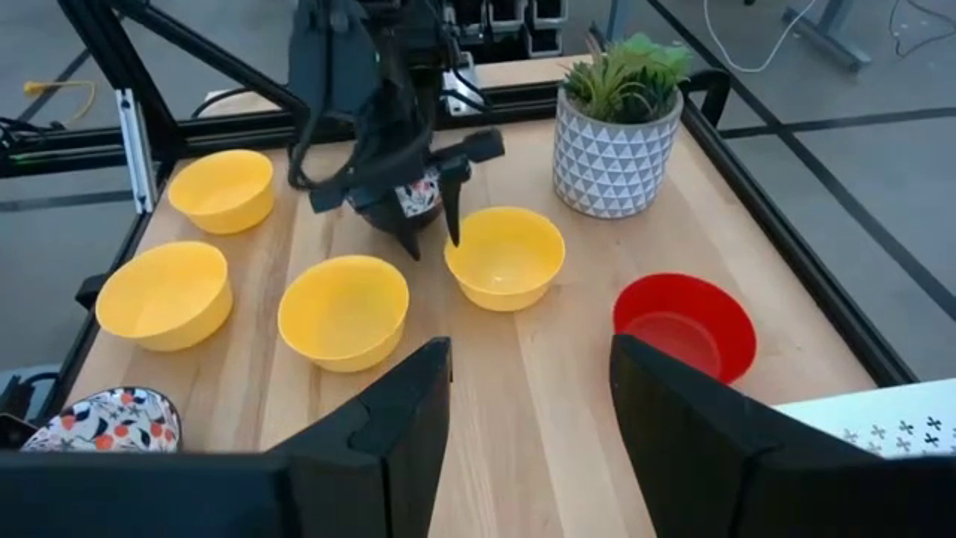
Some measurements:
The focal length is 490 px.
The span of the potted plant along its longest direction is 188 mm.
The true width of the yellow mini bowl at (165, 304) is 121 mm.
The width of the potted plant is 123 mm.
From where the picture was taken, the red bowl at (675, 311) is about 465 mm away.
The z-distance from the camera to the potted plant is 478 mm.
